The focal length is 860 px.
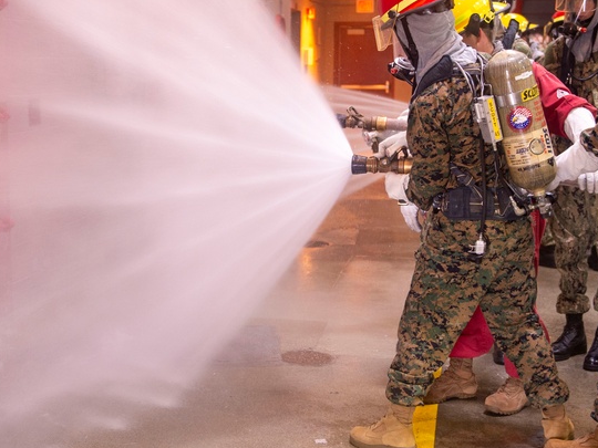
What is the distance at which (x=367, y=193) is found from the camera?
13.0 metres

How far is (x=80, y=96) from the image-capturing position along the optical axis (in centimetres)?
647

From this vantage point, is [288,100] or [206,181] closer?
[206,181]

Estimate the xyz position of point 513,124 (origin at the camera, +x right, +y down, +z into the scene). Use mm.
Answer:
(864, -403, 3477)

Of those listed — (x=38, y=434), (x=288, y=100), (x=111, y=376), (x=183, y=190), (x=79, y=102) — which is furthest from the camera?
(x=288, y=100)

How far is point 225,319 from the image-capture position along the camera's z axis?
6.19m

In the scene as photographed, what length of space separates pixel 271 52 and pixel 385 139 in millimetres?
8336

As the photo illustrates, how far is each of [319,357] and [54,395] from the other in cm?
163

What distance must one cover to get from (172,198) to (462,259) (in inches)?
206

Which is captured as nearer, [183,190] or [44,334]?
[44,334]

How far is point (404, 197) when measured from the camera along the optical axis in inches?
173

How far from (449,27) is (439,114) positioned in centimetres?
40

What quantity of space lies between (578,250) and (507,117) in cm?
219

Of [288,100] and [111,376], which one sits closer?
[111,376]

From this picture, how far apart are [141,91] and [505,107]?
4872mm

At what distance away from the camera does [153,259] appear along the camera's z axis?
25.5 feet

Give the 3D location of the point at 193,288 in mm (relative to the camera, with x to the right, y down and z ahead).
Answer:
(-876, 531, 7104)

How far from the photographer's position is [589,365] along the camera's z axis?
17.1 feet

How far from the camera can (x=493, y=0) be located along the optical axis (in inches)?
241

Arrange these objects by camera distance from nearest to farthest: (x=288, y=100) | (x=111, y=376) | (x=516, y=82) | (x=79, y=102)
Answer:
(x=516, y=82) < (x=111, y=376) < (x=79, y=102) < (x=288, y=100)

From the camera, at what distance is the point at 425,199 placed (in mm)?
3881

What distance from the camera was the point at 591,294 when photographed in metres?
6.85

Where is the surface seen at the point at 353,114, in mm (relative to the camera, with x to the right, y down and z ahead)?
(297, -595, 4653)
